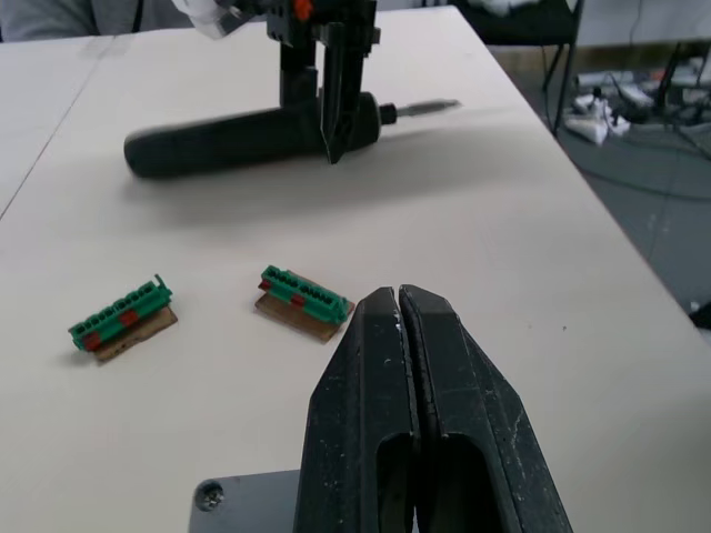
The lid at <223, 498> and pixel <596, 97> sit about 155.6 cm from each other.
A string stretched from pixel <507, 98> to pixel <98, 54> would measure 43.7 cm.
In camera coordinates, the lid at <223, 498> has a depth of 10.7 cm.
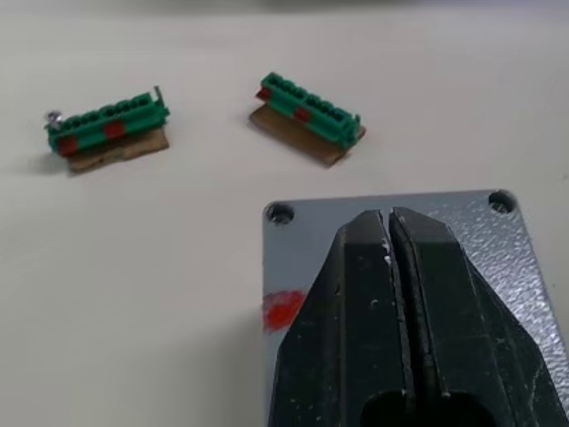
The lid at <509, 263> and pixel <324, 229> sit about 4.6 cm from each other.
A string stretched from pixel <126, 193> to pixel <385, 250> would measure 15.6 cm.
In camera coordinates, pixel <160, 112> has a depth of 22.0 cm.
